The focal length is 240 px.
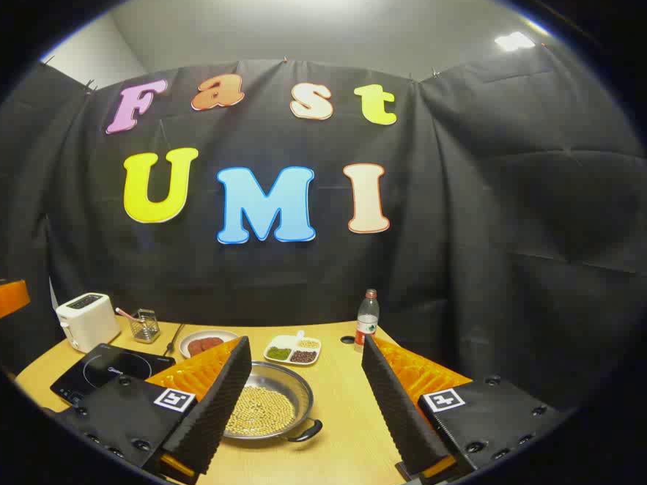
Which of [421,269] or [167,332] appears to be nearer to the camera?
[167,332]

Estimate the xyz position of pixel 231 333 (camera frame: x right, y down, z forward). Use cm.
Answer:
(-30.2, 34.5, 68.4)

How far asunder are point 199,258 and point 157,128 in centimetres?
63.1

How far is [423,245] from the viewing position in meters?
0.919

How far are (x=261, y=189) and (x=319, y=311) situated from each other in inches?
22.42

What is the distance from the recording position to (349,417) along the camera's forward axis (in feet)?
1.190

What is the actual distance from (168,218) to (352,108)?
905 millimetres

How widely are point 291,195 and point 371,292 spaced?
0.473 metres

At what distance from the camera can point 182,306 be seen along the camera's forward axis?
0.754 m

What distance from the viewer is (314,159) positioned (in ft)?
2.783

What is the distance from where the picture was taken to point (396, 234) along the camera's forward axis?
0.951 metres

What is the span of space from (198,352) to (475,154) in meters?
1.255

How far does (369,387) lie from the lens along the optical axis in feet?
1.526

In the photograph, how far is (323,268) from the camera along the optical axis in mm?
886

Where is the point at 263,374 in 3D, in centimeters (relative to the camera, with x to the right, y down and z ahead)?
(-13.6, 35.2, 46.1)

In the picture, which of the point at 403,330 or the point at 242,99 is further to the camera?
the point at 403,330

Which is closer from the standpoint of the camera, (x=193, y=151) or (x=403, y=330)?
(x=193, y=151)

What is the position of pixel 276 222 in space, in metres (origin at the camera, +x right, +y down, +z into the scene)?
(-0.170, -0.083, 0.840)

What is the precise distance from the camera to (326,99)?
0.846 metres

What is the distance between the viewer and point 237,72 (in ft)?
2.379

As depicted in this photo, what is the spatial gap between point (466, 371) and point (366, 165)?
3.402 feet
